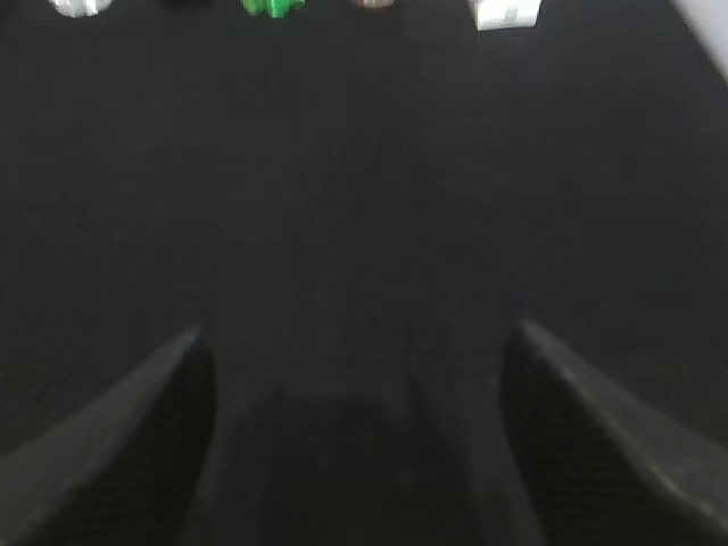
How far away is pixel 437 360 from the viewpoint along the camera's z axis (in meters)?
0.27

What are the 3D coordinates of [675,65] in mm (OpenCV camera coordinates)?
(221, -134, 403)

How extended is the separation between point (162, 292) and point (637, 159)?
0.957 ft

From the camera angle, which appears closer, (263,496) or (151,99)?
(263,496)

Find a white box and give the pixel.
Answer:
[505,13]

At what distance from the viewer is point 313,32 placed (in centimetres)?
43.2

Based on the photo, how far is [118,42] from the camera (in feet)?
1.41

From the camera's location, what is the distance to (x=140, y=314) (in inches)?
11.42

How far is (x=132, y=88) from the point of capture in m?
0.40

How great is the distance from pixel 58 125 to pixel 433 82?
256mm

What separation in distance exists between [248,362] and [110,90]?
0.24 m

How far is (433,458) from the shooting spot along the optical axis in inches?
9.68

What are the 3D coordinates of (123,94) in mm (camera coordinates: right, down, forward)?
(-170, -110, 393)

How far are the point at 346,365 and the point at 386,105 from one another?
193mm

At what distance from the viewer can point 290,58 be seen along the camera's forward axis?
0.41 m

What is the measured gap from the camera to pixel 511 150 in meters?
0.35

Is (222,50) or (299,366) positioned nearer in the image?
(299,366)

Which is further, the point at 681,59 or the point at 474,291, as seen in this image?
the point at 681,59
